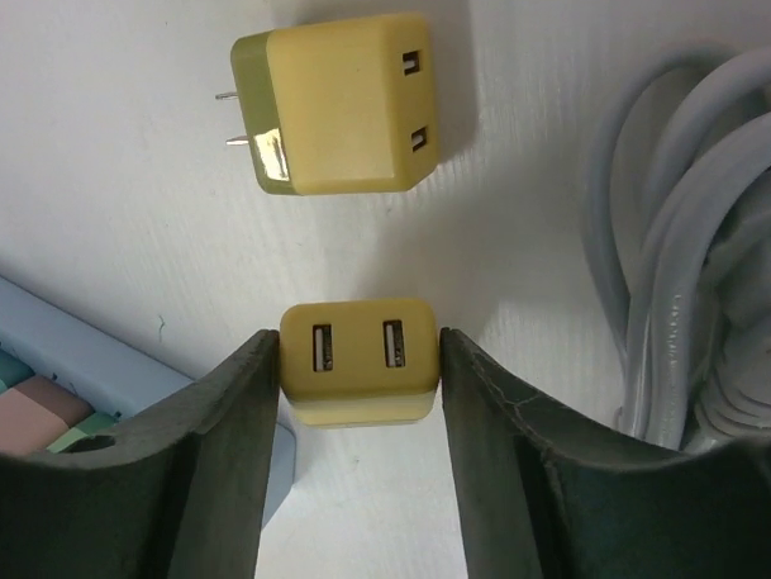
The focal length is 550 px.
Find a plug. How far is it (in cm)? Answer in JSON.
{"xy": [334, 79], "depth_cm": 12.3}
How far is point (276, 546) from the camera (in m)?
0.279
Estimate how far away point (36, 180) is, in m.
0.245
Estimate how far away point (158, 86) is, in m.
0.187
